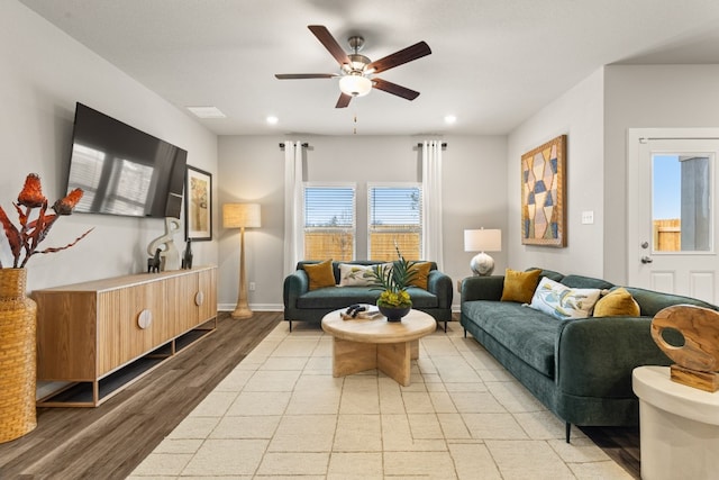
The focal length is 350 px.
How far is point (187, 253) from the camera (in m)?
4.027
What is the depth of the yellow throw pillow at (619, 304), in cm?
221.3
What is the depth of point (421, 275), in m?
4.645
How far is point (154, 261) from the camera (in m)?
3.549
